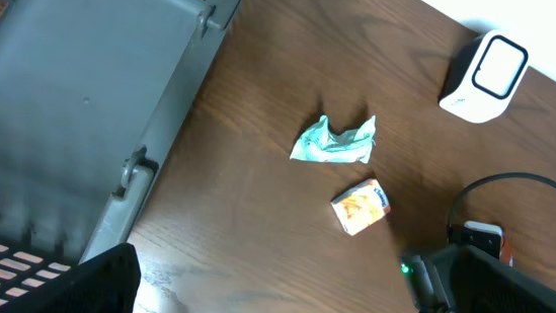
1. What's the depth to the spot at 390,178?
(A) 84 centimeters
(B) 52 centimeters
B
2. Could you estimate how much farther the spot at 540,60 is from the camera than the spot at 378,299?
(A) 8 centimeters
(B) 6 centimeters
A
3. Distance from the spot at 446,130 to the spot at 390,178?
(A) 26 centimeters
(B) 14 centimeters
B
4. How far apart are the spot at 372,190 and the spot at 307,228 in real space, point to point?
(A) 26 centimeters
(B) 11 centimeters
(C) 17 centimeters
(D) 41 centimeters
B
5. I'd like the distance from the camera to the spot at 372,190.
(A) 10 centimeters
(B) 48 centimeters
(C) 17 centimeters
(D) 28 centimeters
B
